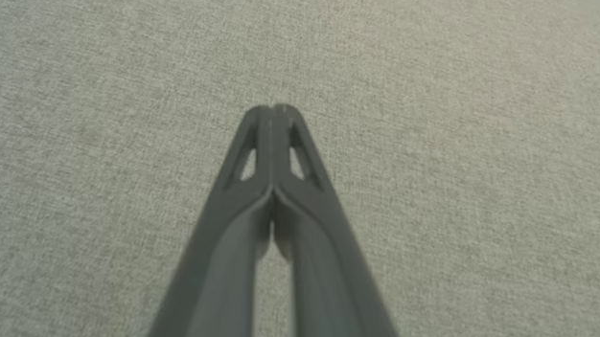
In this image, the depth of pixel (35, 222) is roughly six inches.
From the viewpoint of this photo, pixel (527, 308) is seven inches away.
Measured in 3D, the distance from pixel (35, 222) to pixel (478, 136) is eight inches.
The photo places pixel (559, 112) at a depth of ten inches.
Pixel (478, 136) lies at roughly nine inches from the camera.
